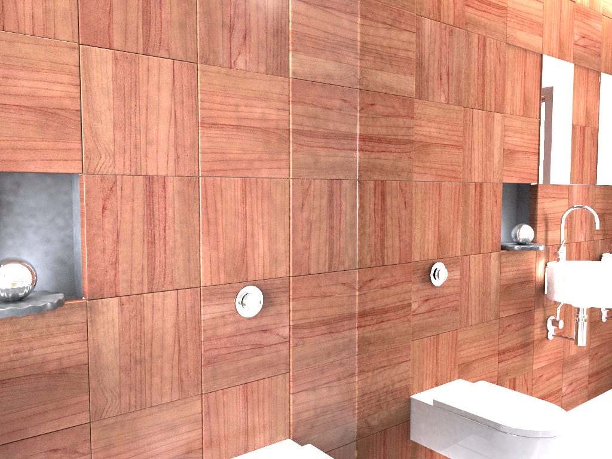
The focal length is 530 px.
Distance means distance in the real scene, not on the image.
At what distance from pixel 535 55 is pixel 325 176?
28.6 inches

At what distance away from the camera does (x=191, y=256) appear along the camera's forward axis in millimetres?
1512

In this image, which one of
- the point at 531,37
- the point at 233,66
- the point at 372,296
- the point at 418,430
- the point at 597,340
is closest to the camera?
the point at 597,340

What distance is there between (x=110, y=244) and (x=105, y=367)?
1.06 ft

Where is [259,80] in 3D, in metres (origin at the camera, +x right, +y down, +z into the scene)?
(-0.14, -0.45, 1.61)

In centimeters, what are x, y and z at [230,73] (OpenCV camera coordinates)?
(-22, -46, 155)

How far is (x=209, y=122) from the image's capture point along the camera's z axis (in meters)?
1.52

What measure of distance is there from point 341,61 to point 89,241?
101cm

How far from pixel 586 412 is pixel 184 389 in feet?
3.46

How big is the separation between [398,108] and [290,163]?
39 centimetres

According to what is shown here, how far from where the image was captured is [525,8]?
136cm

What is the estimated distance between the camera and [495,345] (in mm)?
1474

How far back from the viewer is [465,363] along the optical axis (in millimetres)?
1555

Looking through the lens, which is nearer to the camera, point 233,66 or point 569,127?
point 569,127

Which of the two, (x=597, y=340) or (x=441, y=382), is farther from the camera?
(x=441, y=382)

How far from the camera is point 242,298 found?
1.61 meters

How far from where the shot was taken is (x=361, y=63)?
1.84 meters

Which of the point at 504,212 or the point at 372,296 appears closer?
the point at 504,212

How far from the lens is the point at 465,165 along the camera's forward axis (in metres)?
1.53

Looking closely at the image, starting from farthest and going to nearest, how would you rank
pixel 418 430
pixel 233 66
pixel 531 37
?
pixel 418 430 > pixel 233 66 > pixel 531 37

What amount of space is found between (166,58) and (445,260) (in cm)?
99

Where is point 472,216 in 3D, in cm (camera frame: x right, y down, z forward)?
(48, -4, 151)

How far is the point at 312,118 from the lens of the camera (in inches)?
68.5
